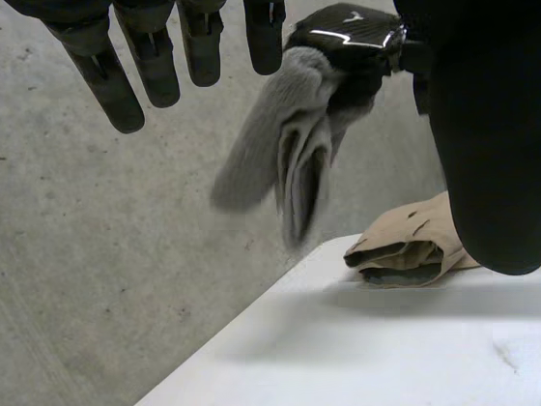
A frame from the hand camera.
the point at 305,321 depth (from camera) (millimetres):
602
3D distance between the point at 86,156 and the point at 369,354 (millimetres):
533
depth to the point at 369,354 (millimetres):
445
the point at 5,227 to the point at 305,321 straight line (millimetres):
464
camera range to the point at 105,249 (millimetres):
623
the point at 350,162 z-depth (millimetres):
1161
